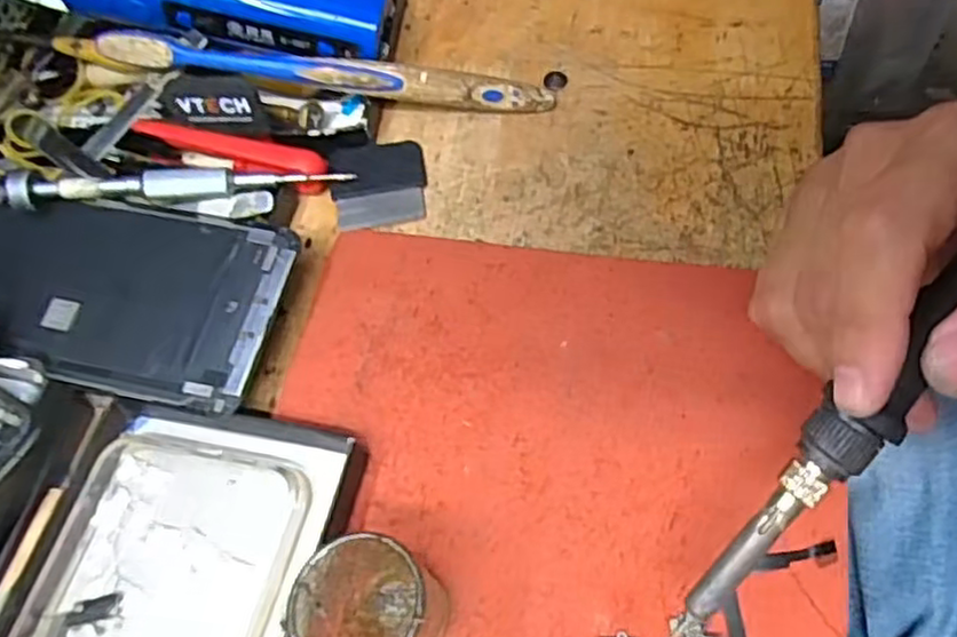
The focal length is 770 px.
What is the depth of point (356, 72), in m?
0.319
